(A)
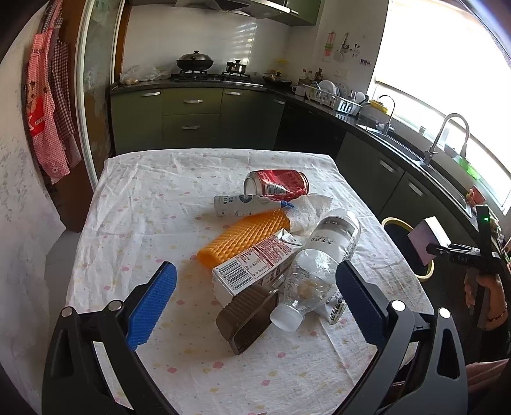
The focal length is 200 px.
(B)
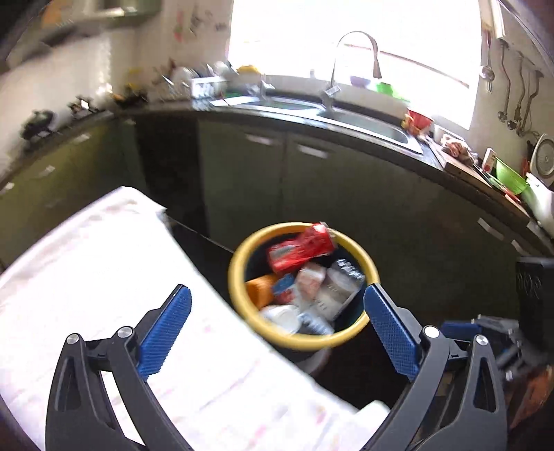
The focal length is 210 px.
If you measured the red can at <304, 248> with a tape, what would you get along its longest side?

I'd put the red can at <304, 248> at 0.11 metres.

